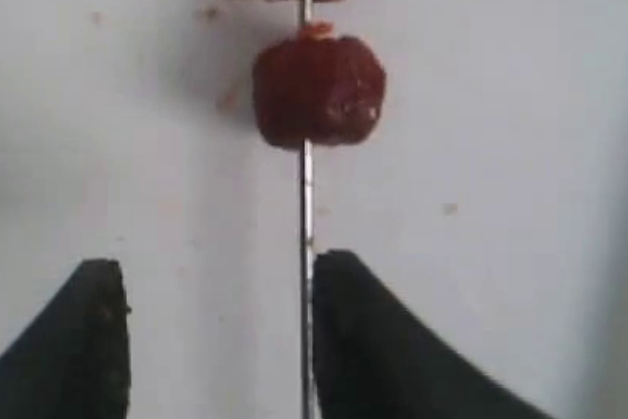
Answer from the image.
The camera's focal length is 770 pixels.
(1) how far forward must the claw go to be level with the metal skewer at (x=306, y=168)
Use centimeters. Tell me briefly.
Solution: Looks like 3.7 centimetres.
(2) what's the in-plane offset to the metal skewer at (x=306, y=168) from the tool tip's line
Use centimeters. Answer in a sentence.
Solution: You'd go 1.9 centimetres right and 0.7 centimetres up.
